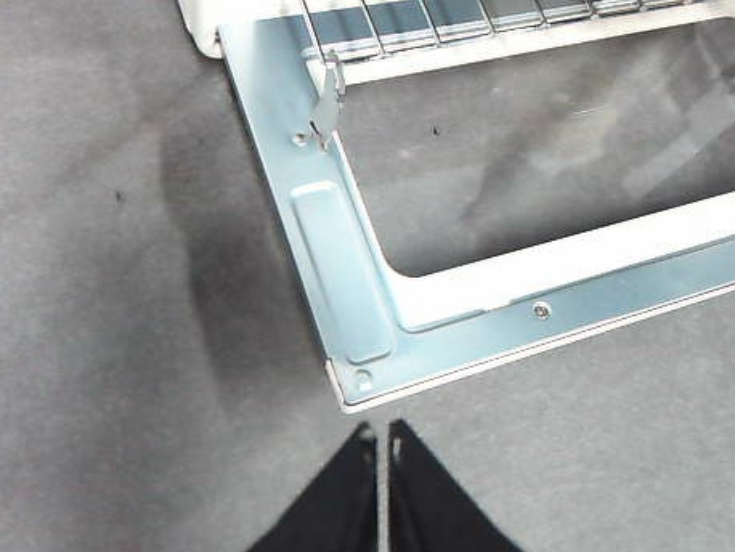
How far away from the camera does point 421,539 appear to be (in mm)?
82

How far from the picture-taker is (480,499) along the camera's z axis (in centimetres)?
28.9

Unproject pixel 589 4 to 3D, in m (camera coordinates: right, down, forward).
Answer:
(0.106, -0.130, 0.347)

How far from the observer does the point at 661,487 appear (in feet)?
0.999

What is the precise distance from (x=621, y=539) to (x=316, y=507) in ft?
0.799

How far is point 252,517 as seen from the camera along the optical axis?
0.271m

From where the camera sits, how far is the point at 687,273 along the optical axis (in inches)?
11.53

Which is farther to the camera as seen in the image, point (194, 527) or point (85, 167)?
point (85, 167)

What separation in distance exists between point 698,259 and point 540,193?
79 mm

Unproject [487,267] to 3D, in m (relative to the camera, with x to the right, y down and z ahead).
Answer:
(0.046, -0.003, 0.280)

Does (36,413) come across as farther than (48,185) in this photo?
No

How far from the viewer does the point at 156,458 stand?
27.1cm

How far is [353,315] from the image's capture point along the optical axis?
26.0cm

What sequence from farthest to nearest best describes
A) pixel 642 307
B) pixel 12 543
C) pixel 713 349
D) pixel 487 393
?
pixel 713 349, pixel 487 393, pixel 642 307, pixel 12 543

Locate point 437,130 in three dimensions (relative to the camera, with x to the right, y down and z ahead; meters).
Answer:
(0.033, -0.070, 0.347)

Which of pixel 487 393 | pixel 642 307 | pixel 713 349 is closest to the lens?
pixel 642 307

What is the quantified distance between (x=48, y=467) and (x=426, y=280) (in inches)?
5.95

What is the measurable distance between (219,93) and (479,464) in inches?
7.79

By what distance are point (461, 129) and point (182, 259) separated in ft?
0.477

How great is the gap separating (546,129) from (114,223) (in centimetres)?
20.7

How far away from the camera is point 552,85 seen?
14.54 inches

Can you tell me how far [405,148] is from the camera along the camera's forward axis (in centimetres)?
33.9

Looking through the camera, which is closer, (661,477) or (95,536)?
(95,536)
